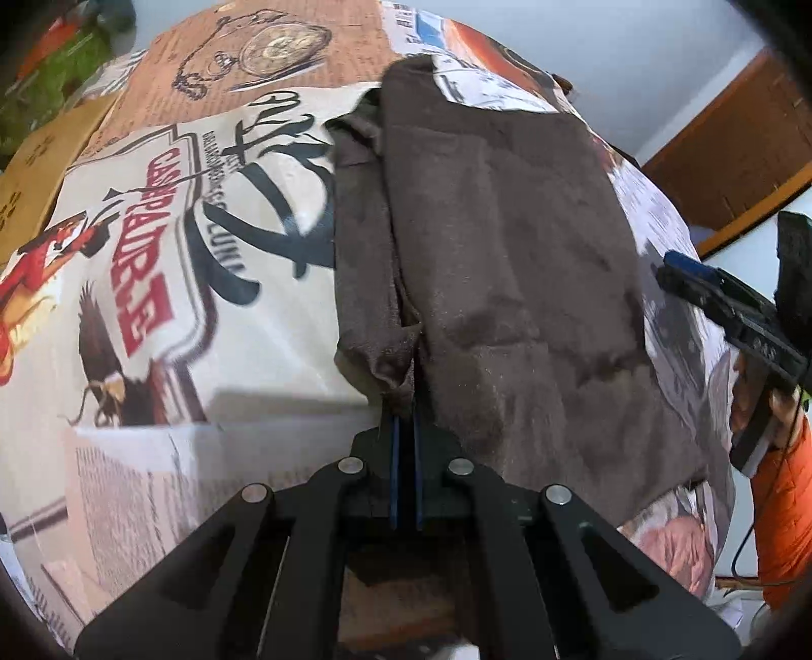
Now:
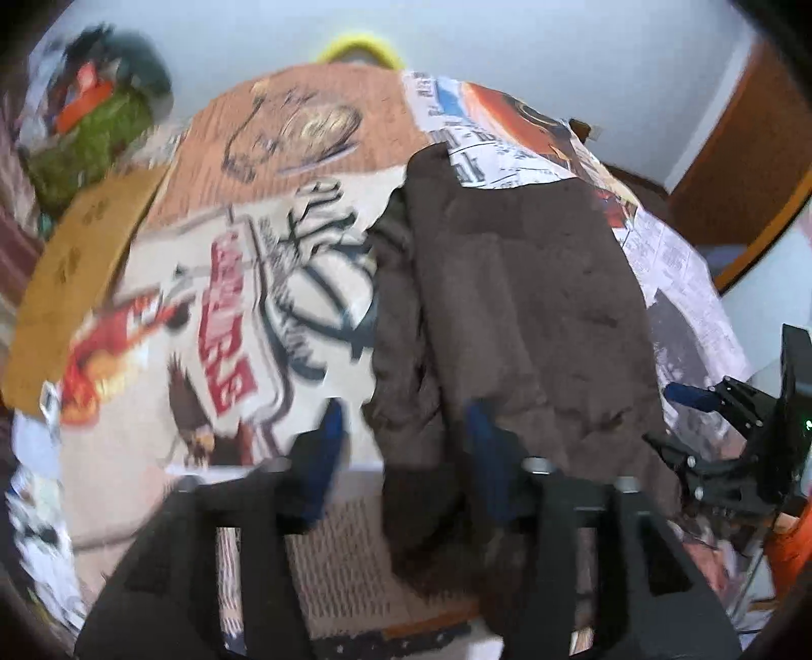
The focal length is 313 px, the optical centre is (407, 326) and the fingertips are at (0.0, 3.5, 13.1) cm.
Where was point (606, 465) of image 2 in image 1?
[606, 422]
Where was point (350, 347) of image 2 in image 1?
[292, 263]
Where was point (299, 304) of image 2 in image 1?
[233, 211]
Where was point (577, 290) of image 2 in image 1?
[569, 221]
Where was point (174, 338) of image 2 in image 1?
[90, 265]
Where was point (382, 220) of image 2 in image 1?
[347, 115]
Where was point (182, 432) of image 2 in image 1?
[92, 382]
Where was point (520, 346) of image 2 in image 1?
[507, 267]
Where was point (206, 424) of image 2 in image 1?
[116, 368]
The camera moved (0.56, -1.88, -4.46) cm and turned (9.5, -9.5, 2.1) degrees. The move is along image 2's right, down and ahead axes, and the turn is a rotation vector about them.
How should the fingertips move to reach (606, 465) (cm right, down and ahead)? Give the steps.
Match in image 1: (606, 422)
Lens distortion: significant, but it mostly cancels in the depth
Corrected for the turn = (606, 422) rotated by (-9.5, 9.5, -2.1) degrees = (713, 491)
Shift in x = 713 - 606 = 107 px
Pixels from centre = 713 - 407 = 306 px
Depth = (focal length · move right - pixels from centre · move ahead) / shift = (313 · 0.56 - 306 · (-4.46)) / 107 = (175.28 - (-1364.76)) / 107 = 1540.04 / 107 = 14.4 cm
Right of the camera ≈ 11.7 cm
Down from the camera ≈ 8.2 cm
Offset = (right, down, depth) - fingertips = (11.7, 8.2, 14.4) - (0.0, 3.5, 13.1) = (11.7, 4.7, 1.3) cm
Between the fingers? no
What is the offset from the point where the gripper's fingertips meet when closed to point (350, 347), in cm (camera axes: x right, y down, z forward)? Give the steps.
Match in image 1: (292, 263)
Lens distortion: too large to triangulate
Estimated depth ≈ 18.9 cm
Right of the camera = (x - centre x) · depth / focal length = (350 - 407) · 18.9 / 313 = -3.4 cm
Down from the camera = (y - centre y) · depth / focal length = (347 - 326) · 18.9 / 313 = 1.3 cm
Offset = (right, down, depth) - fingertips = (-3.4, 1.3, 18.9) - (0.0, 3.5, 13.1) = (-3.4, -2.2, 5.8) cm
Between the fingers? no
